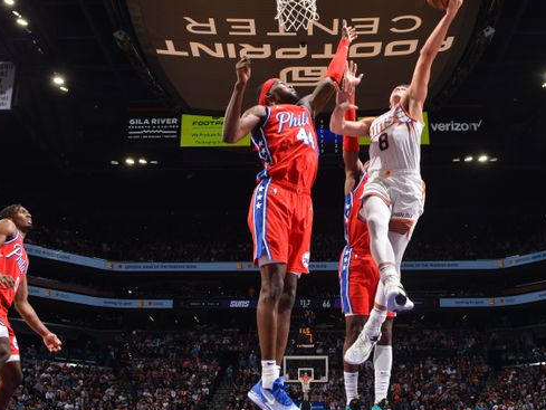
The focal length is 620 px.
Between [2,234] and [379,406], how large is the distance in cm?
400

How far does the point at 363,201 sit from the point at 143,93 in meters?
20.6

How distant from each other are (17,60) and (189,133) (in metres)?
5.74

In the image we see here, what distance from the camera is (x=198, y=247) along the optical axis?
34464mm

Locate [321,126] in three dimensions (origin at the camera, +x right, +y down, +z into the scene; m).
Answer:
(1.53, -2.48, 19.69)

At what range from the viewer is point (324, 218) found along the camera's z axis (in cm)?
3447

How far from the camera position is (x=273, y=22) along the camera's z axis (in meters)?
12.5

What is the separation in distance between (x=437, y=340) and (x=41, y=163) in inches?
816

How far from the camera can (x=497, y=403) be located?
23308 millimetres

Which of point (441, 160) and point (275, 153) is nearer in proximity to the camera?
point (275, 153)

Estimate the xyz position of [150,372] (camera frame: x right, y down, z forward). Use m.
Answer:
(-5.62, 7.68, 28.79)

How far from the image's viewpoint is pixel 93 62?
22.2 m

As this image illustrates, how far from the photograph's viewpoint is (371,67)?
45.4ft

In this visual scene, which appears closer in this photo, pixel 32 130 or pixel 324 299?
pixel 32 130

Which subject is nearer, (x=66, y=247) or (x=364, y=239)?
(x=364, y=239)

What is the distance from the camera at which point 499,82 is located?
22.9m

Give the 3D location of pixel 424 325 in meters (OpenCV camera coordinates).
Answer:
(8.17, 6.47, 33.28)

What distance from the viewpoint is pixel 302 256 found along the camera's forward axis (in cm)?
491

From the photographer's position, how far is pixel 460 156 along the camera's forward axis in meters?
22.3

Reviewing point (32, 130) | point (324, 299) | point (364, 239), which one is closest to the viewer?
point (364, 239)

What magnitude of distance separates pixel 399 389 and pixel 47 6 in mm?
19096

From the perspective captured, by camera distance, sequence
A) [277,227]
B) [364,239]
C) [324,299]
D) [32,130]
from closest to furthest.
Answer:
[277,227], [364,239], [32,130], [324,299]

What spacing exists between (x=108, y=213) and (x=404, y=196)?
32705 millimetres
